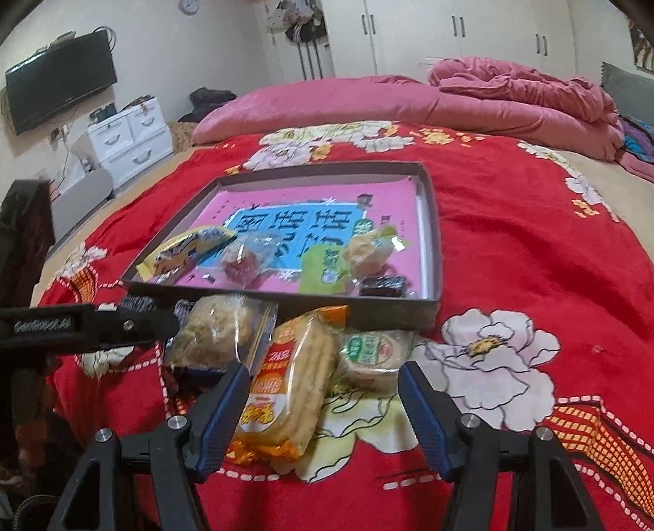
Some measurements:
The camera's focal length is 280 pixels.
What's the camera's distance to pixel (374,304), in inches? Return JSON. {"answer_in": 6.5}
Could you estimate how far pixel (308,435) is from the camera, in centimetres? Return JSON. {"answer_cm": 11.5}
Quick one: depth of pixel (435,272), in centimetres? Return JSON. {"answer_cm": 18.4}
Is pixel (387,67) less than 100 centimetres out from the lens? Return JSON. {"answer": false}
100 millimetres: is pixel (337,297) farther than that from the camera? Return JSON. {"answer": true}
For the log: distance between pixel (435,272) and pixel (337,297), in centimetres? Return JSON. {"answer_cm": 7.4}
